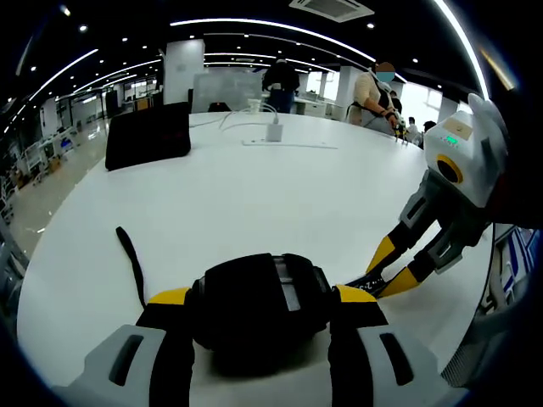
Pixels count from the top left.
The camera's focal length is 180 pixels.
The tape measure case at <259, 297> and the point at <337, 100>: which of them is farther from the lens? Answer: the point at <337, 100>
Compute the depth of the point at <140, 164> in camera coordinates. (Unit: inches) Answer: approximately 13.4 in
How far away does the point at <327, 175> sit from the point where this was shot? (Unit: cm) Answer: approximately 37.1 cm
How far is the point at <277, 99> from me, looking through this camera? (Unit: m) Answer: approximately 2.407 m
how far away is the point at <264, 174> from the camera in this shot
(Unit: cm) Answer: approximately 33.9 cm
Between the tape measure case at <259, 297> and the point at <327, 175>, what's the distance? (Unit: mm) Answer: approximately 342 mm
